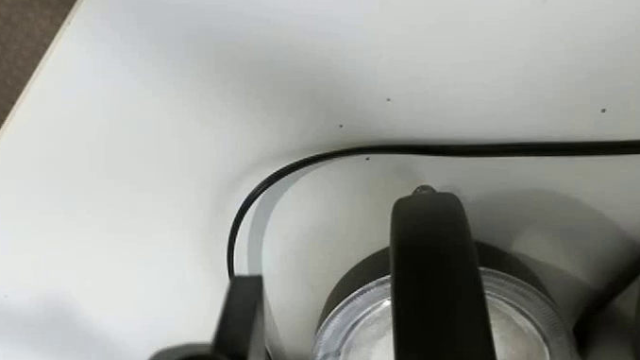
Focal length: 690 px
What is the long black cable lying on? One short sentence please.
The black cable is lying on a white surface.
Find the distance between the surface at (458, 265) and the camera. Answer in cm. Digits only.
27
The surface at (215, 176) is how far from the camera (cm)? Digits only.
39
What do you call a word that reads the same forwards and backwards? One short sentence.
A word that reads the same both ways is called a palindrome.
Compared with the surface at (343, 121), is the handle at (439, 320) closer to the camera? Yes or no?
yes
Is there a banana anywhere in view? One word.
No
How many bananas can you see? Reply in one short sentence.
There are zero bananas in view.
